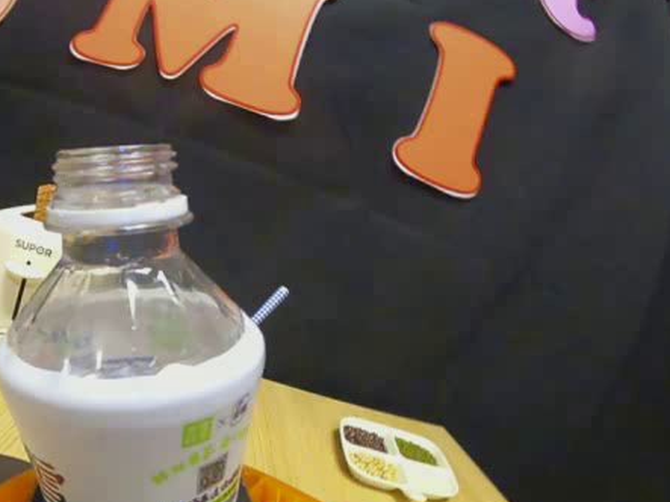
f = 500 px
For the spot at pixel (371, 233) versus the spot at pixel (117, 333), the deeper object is the spot at pixel (371, 233).
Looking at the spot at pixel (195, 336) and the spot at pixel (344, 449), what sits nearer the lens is the spot at pixel (195, 336).
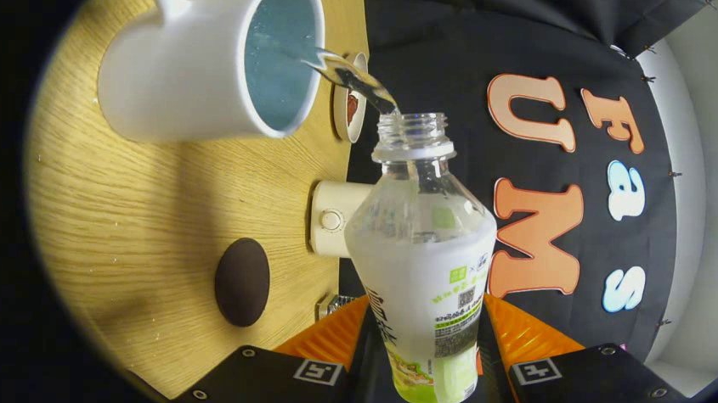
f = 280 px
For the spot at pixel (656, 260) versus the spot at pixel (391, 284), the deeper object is the spot at pixel (656, 260).
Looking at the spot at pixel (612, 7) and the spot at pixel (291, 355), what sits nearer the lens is the spot at pixel (291, 355).
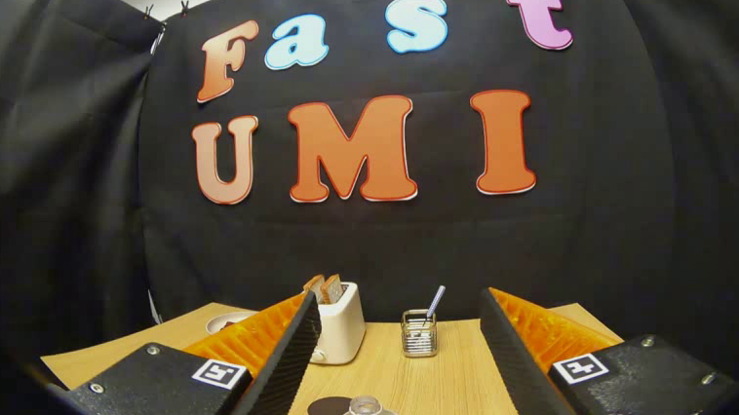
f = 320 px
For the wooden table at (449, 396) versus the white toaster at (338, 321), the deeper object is the white toaster.
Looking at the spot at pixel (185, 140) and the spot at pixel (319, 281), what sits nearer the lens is the spot at pixel (319, 281).
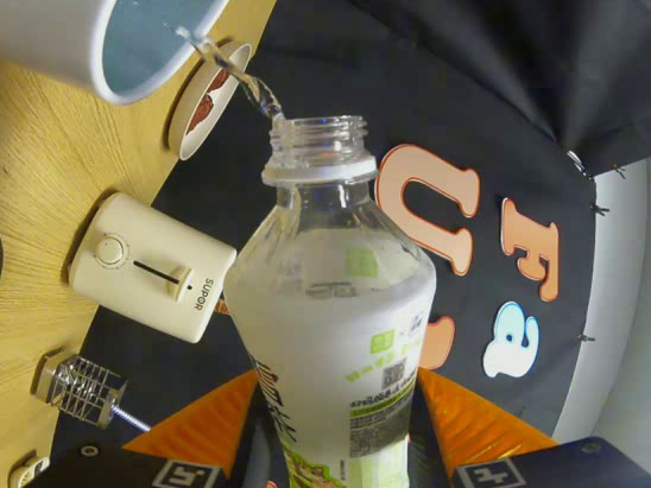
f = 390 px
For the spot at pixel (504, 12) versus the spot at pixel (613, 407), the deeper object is the spot at pixel (613, 407).
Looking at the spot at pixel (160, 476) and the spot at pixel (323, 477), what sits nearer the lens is the spot at pixel (160, 476).
